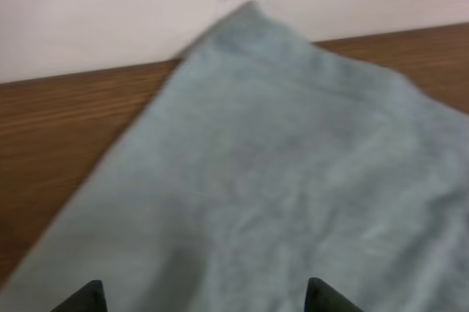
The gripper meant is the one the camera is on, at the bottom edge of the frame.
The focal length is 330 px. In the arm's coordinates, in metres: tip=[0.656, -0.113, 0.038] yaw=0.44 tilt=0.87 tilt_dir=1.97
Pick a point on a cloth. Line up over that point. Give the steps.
Cloth: pixel (292, 172)
Where the gripper would land: (201, 304)
Error right in the picture ~ 0.042 m
Error up in the picture ~ 0.058 m
Picture right, in the arm's axes = (cos(yaw), sin(yaw)) = (cos(0.44), sin(0.44)) = (0.905, 0.426)
Picture up, in the arm's axes = (-sin(yaw), cos(yaw)) = (-0.426, 0.905)
Move = error right * picture right + error up * picture up = 0.042 * (0.905, 0.426) + 0.058 * (-0.426, 0.905) = (0.013, 0.070) m
Target = tip + move = (0.656, -0.113) + (0.013, 0.070) = (0.669, -0.043) m
Distance to move = sqrt(0.013**2 + 0.070**2) = 0.071 m
Lined up already (within 0.02 m)? 0.071 >= 0.02, so no
